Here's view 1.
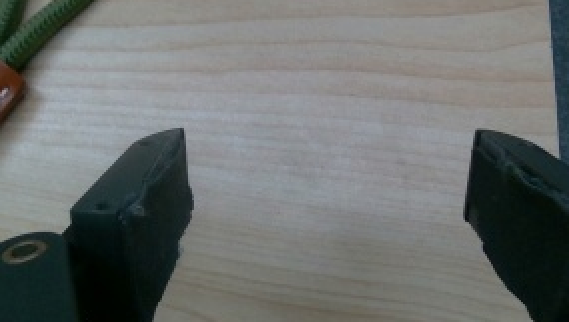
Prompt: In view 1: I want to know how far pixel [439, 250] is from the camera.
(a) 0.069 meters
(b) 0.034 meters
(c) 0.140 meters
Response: (c)

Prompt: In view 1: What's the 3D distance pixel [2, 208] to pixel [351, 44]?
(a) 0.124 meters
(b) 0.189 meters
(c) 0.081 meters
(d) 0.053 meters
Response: (a)

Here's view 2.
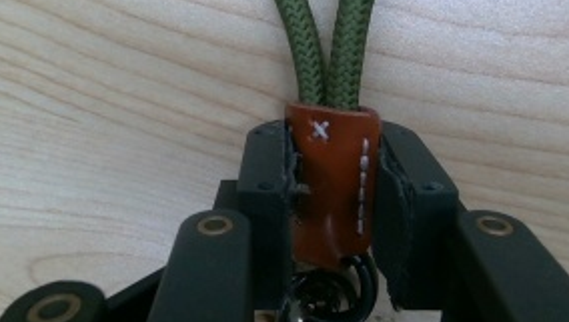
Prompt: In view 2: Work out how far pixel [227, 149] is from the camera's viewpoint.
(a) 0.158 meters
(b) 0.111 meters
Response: (b)

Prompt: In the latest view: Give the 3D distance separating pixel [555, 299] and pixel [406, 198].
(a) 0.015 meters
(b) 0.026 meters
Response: (b)

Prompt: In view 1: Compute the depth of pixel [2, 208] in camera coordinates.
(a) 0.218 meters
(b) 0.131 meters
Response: (b)

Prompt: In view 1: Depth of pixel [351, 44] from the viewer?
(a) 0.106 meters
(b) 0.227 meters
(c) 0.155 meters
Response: (c)

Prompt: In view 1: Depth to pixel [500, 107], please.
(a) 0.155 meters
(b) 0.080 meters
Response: (a)

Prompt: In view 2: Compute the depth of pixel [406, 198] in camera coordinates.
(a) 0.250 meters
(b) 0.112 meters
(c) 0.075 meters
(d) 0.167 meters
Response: (c)

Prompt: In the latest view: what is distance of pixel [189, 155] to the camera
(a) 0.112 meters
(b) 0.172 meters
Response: (a)

